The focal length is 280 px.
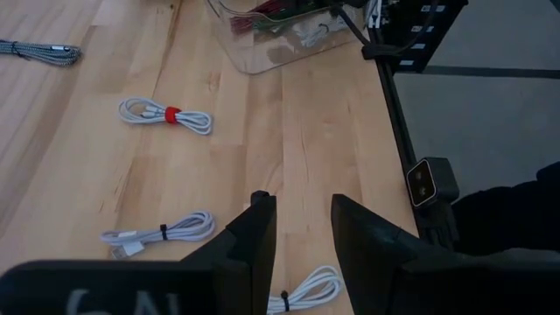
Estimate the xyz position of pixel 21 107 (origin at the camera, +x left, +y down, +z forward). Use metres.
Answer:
(0.357, -0.073, 0.385)

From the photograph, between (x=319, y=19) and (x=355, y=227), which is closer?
(x=355, y=227)

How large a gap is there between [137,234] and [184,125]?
0.152m

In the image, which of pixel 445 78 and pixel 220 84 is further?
pixel 445 78

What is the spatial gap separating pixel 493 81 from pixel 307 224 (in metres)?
1.929

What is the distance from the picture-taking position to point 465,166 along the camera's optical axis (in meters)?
1.370

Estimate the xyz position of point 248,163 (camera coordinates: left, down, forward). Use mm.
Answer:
(41, 4, 353)

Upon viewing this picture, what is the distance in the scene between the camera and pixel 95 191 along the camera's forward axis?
32.7cm

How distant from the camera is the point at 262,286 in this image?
7.6 cm

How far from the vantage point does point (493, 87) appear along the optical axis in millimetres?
1655

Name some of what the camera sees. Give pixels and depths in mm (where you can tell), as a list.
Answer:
- red tie (166, 114)
- tray (272, 35): 479 mm
- grey cable (39, 52)
- white USB-C cable (305, 293)

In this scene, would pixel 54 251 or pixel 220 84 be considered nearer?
pixel 54 251

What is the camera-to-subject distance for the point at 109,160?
348mm

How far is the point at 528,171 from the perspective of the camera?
137.2 cm

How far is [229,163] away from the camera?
352 mm

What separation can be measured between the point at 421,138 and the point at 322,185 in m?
1.302

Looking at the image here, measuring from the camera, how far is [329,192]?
337mm

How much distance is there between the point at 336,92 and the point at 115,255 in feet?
1.134
